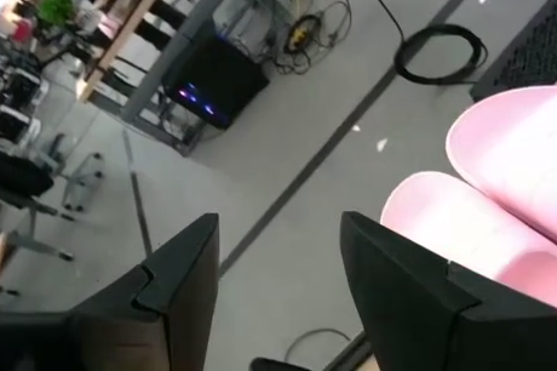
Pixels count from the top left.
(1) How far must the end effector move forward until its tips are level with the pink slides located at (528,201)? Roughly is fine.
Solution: 11 cm
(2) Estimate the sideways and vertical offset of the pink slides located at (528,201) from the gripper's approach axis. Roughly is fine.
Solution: right 16 cm; down 5 cm
